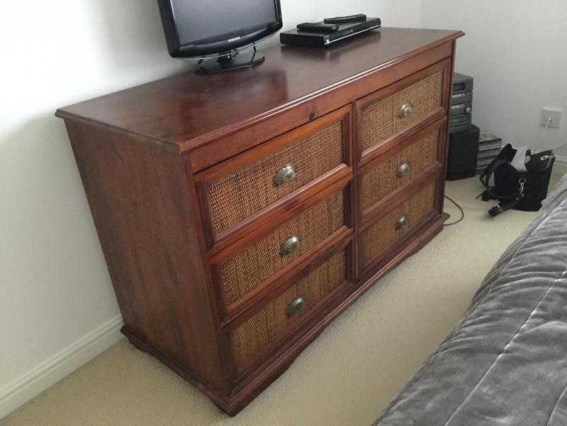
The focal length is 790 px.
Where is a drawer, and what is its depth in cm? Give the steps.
Pixel: (274, 173)
Edges: (205, 213), (349, 128)
Size in pixels = sqrt((349 - 205)^2 + (213 - 128)^2) = 167 px
Physical size ≈ 47.3 cm
Depth = focal length * physical size / size in pixels = 790 * 47.3 / 167 = 223.8 cm
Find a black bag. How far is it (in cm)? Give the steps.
Pixel: (518, 181)
Edges: (482, 198), (554, 162)
Size in pixels = sqrt((554 - 482)^2 + (198 - 162)^2) = 80 px
Physical size ≈ 33.5 cm
Depth = focal length * physical size / size in pixels = 790 * 33.5 / 80 = 330.8 cm
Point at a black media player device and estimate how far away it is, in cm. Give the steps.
Pixel: (331, 36)
Edges: (281, 42), (381, 23)
Size in pixels = sqrt((381 - 281)^2 + (42 - 23)^2) = 102 px
Physical size ≈ 35.9 cm
Depth = focal length * physical size / size in pixels = 790 * 35.9 / 102 = 278.0 cm
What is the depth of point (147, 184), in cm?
215.3
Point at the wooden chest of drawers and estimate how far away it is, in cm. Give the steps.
Pixel: (264, 199)
Edges: (120, 304), (460, 34)
Size in pixels = sqrt((460 - 120)^2 + (304 - 34)^2) = 434 px
Physical size ≈ 129.9 cm
Depth = focal length * physical size / size in pixels = 790 * 129.9 / 434 = 236.5 cm
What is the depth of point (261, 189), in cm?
222.0
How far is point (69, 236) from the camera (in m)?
2.483
